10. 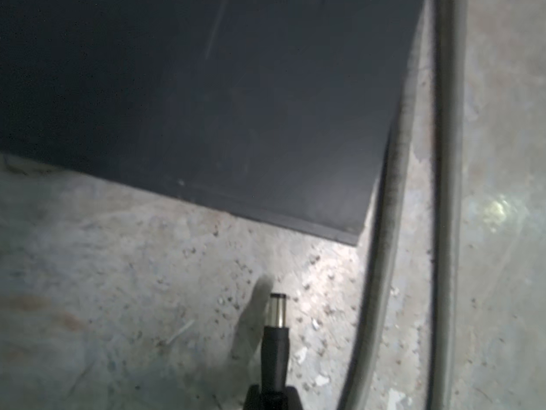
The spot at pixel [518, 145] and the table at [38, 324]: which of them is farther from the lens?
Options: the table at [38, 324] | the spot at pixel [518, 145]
the spot at pixel [518, 145]
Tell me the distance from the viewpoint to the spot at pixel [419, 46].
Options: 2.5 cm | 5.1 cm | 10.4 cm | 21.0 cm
10.4 cm
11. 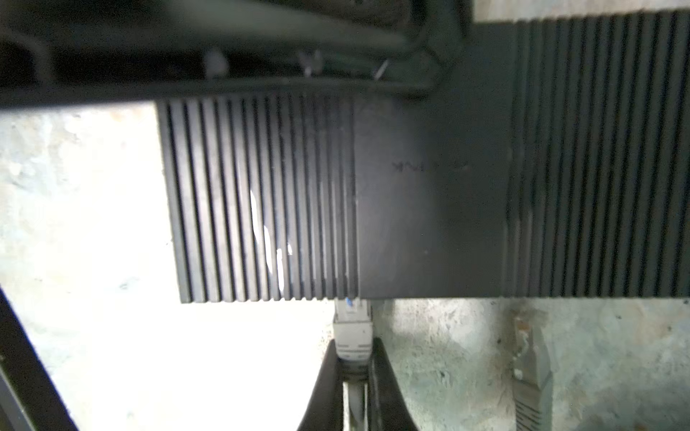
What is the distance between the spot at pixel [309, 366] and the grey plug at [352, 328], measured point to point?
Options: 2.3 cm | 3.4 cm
3.4 cm
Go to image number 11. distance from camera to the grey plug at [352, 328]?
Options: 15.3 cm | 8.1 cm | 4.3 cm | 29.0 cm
8.1 cm
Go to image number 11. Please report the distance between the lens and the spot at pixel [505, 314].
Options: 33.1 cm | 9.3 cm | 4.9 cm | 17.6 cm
9.3 cm
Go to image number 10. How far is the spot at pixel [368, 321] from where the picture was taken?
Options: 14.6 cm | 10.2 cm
10.2 cm
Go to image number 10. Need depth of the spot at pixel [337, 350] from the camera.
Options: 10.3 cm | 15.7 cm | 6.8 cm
10.3 cm
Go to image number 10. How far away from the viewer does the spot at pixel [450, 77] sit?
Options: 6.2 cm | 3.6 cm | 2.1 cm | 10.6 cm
10.6 cm
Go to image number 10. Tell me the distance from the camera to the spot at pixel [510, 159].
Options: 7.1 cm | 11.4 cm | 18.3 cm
11.4 cm
